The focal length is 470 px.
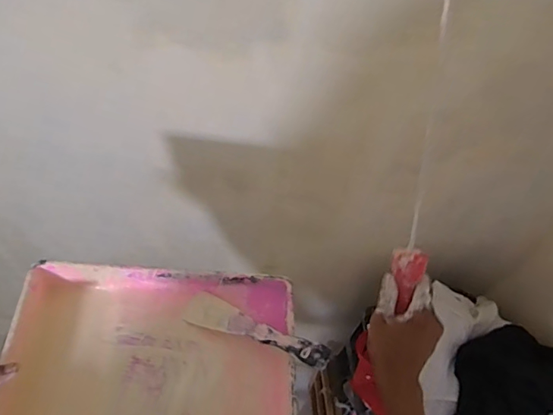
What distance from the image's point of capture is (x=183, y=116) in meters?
0.962

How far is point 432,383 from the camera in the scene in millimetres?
1072

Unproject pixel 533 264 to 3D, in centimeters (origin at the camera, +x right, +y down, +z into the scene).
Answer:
(62.0, 14.1, 120.6)

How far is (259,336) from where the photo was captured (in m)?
0.586

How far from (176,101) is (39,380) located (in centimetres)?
57.1

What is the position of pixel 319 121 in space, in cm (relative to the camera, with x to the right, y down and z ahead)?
(7.9, -16.2, 91.4)

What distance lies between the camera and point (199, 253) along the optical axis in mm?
1386

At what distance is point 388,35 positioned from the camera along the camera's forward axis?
721mm

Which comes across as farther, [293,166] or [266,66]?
[293,166]

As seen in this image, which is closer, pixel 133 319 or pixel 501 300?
pixel 133 319

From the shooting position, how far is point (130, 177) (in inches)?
44.88

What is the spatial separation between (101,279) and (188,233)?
2.285 feet

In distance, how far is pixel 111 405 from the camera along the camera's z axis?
559mm

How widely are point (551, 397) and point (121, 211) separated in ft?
3.588

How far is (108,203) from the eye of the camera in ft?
3.974

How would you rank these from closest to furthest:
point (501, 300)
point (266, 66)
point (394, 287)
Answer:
point (394, 287), point (266, 66), point (501, 300)

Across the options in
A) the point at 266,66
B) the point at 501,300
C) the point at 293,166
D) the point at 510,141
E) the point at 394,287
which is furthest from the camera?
the point at 501,300

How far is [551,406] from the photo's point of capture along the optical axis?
105.8 cm

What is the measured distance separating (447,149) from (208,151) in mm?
488

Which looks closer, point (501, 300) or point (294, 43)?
point (294, 43)

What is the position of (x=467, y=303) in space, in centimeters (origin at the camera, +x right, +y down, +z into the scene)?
(47.3, 24.3, 121.6)

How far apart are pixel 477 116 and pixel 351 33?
0.297 meters

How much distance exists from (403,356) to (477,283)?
962 millimetres
